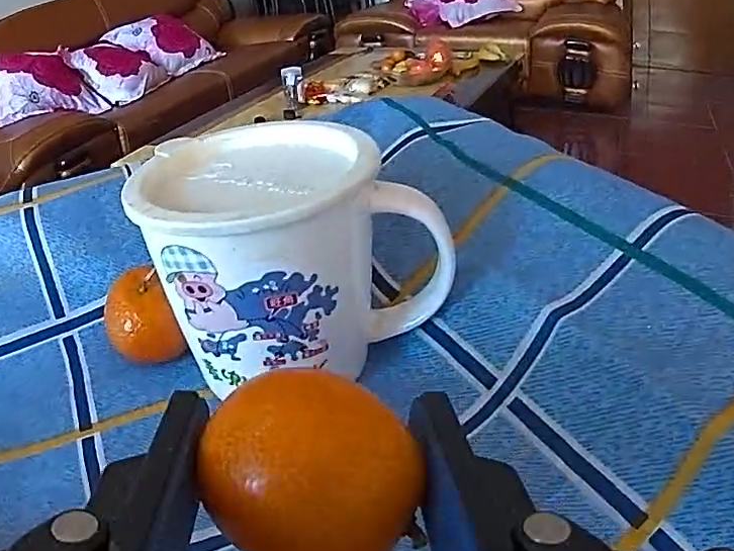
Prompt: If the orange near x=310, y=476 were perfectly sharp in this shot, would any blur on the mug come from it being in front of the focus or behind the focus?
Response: behind the focus

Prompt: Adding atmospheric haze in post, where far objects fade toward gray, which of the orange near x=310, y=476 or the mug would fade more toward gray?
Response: the mug

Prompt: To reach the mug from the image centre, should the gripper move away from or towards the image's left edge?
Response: towards

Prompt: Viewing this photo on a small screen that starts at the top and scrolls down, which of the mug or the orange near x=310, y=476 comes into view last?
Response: the orange

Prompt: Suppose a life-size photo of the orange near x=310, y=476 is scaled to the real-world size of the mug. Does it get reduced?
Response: no

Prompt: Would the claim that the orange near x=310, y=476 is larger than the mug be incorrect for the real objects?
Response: yes

